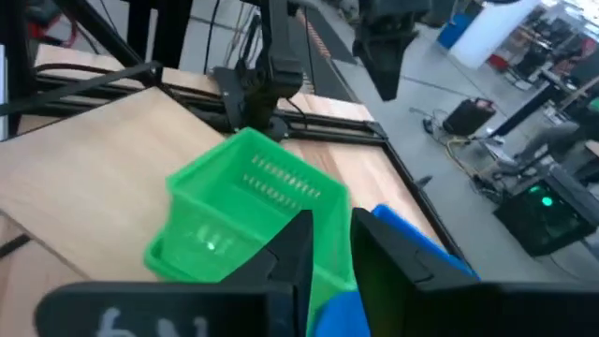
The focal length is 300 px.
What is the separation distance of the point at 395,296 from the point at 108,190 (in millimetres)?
276

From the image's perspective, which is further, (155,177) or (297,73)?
(297,73)

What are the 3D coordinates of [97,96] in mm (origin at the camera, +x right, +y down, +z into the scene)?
(-345, -124, 508)

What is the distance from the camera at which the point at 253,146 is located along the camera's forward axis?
12.64 inches

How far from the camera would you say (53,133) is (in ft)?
0.91

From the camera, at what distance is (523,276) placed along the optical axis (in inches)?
82.73

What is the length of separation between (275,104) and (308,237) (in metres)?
0.53

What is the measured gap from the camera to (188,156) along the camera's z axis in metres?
0.34

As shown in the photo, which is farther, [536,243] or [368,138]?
[536,243]

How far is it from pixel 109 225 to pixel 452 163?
9.732 feet

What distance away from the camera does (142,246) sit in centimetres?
25.2

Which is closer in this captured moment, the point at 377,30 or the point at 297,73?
the point at 377,30

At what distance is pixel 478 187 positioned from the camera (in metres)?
2.67

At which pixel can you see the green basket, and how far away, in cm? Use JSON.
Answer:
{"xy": [239, 211], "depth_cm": 32.0}

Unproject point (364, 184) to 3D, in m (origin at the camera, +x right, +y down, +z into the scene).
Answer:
(0.146, 0.034, 0.714)

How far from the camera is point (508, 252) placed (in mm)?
2221

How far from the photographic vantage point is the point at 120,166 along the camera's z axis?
28.8 cm
